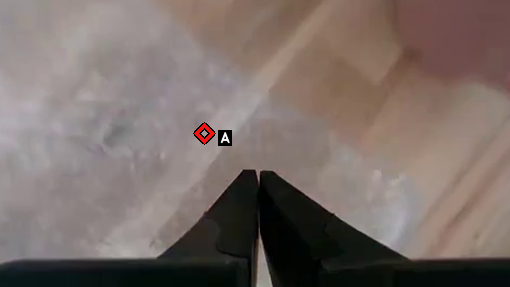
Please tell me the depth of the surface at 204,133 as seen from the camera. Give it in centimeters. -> 18.4 centimetres.
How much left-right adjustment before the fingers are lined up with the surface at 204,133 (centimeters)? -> Left 2.2 centimetres.
